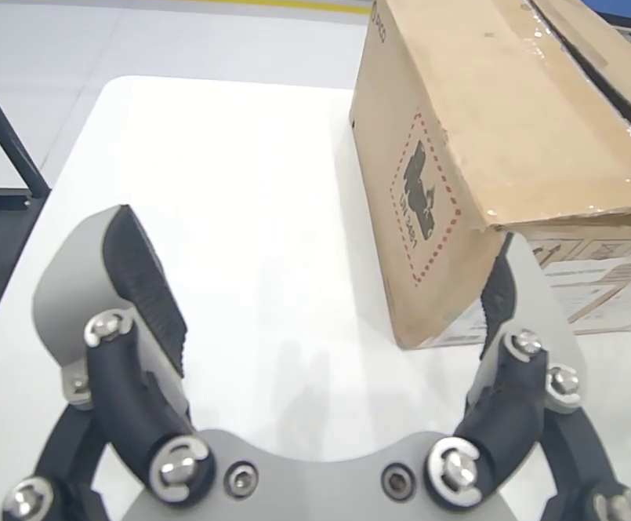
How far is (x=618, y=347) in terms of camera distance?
328mm

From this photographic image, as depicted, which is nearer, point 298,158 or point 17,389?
point 17,389

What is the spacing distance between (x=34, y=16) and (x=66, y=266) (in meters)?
2.244

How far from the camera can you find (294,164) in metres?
0.405

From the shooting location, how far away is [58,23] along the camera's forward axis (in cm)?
155.4

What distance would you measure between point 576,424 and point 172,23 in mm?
2100

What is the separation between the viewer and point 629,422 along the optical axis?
0.295 metres

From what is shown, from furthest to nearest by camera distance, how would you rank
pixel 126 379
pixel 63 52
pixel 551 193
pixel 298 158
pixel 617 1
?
pixel 617 1 > pixel 63 52 > pixel 298 158 > pixel 551 193 > pixel 126 379

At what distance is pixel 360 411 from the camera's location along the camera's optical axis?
281mm

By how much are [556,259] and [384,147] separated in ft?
0.548

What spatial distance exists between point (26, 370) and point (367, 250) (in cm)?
28.4

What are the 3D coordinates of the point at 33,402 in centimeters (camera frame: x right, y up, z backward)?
(-19.2, -9.6, -25.8)

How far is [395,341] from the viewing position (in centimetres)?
31.3

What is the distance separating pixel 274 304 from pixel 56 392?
164 millimetres

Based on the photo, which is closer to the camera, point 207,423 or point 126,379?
point 126,379

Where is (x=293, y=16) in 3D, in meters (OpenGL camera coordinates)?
(-0.117, 1.271, -1.814)

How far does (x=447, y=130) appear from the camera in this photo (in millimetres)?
204

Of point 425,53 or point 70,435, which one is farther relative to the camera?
point 425,53

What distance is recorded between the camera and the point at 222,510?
2.40 inches

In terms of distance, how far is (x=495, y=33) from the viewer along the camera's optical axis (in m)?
0.255

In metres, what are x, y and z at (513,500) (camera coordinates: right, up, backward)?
(0.133, -0.163, -0.261)

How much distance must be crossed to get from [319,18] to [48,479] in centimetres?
220.4

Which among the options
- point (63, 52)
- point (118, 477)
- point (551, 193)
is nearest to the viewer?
point (551, 193)
